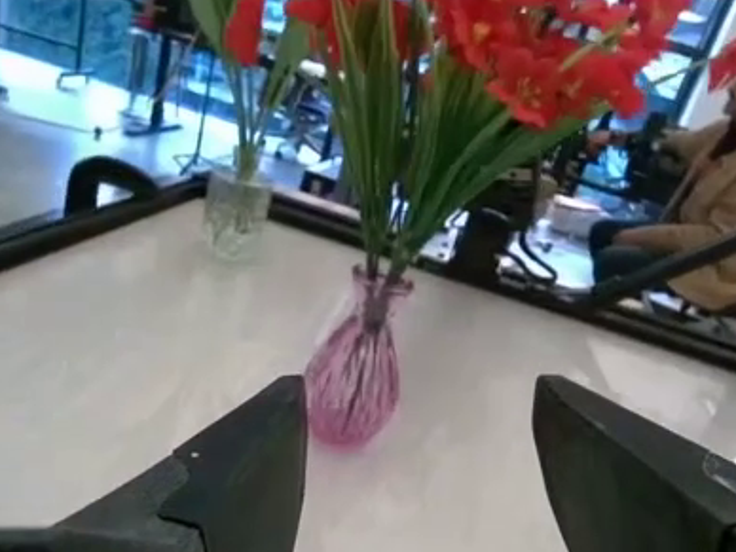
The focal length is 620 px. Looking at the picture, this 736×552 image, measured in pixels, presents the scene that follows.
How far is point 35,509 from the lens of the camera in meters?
0.280

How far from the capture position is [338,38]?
0.973 ft

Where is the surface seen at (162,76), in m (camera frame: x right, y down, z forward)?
(-1.519, -1.467, 4.564)

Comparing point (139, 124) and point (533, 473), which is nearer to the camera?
point (533, 473)

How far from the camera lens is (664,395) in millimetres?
604

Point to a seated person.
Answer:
[710, 162]

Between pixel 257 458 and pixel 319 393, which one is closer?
pixel 257 458

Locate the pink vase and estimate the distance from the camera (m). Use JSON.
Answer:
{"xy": [359, 363], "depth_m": 0.361}

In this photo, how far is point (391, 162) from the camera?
318mm

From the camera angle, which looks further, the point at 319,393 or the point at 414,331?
the point at 414,331

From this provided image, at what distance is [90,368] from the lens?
393 millimetres

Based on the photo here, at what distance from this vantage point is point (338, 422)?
0.367 metres

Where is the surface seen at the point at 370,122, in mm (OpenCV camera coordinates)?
(1, -77, 313)

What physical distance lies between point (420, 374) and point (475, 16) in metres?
0.313

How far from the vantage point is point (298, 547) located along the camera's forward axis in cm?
30.2

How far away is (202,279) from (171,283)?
33 millimetres

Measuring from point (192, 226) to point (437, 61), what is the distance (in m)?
0.466

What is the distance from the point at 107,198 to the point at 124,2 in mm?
4567

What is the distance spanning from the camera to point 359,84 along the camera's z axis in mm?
306
